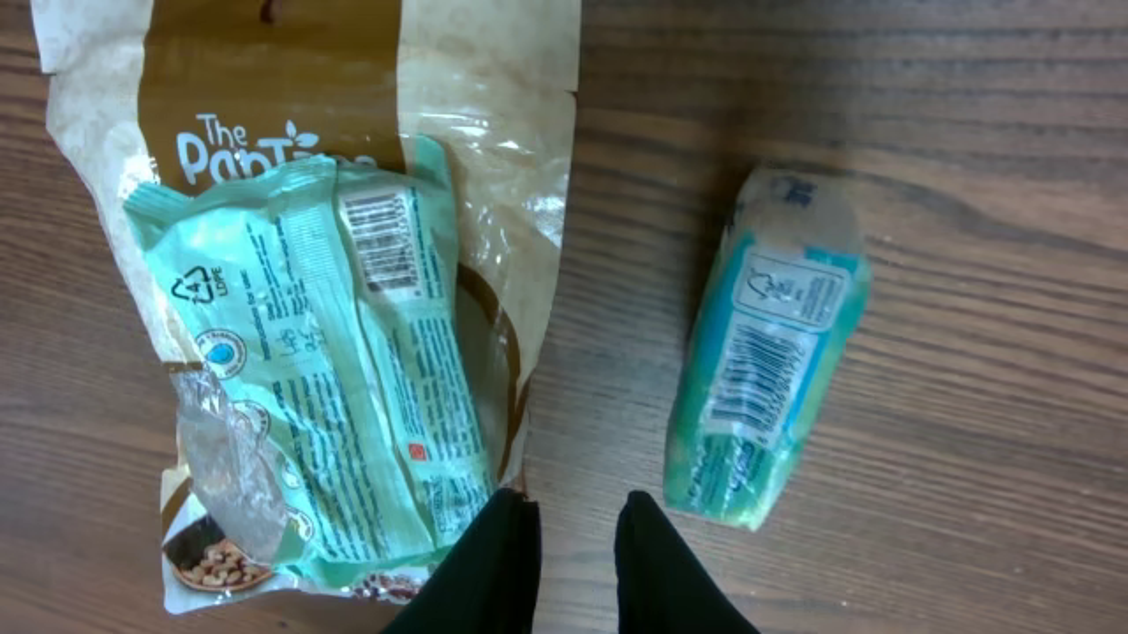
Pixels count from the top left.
Query: how wide the barcode near [378, 212] is? (in mm) Use a full sentence.
Result: To grasp the barcode near [378, 212], the gripper must open about 14 millimetres.
Query: What is the depth value of the barcode near [378, 212]? (in mm) Use a full sentence.
Result: The picture puts the barcode near [378, 212] at a depth of 140 millimetres.
Query: Longest side of the barcode near [378, 212] — how long? (in mm) Use a full sentence.
Result: Physically, the barcode near [378, 212] is about 23 millimetres in length.
